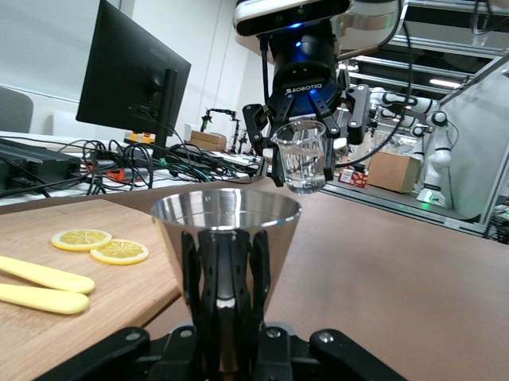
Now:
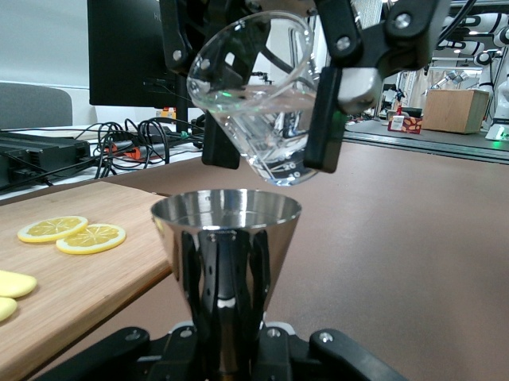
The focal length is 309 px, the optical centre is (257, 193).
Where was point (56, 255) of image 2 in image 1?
[94, 263]
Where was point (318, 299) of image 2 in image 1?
[310, 317]
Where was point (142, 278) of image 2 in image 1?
[174, 289]
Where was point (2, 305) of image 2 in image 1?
[78, 299]
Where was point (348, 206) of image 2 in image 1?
[318, 246]
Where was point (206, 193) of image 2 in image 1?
moved
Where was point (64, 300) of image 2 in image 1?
[119, 300]
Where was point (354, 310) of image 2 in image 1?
[338, 327]
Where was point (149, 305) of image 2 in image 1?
[181, 311]
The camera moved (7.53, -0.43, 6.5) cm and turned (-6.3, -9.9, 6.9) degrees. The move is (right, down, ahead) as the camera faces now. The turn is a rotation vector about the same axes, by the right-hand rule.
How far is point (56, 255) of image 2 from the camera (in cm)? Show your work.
In image 1: (94, 263)
Lens distortion: small
Without the rotation = (94, 263) rotated by (6.3, 9.9, -6.9) degrees = (166, 239)
Parallax in x = 166 − 56 = 110 px
Pixels from centre = 166 − 257 = -91 px
Depth = (focal length × move right − pixels from centre × move ahead) ÷ parallax = (309 × 7.53 − (-91) × 6.5) ÷ 110 = (2326.77 − (-591.5)) ÷ 110 = 2918.27 ÷ 110 = 26.5 cm
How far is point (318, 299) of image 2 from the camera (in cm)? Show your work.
In image 1: (310, 317)
Lens distortion: small
Without the rotation = (310, 317) rotated by (6.3, 9.9, -6.9) degrees = (377, 274)
Parallax in x = 377 − 318 = 59 px
Pixels from centre = 377 − 257 = 120 px
Depth = (focal length × move right − pixels from centre × move ahead) ÷ parallax = (309 × 7.53 − 120 × 6.5) ÷ 59 = (2326.77 − 780) ÷ 59 = 1546.77 ÷ 59 = 26.2 cm
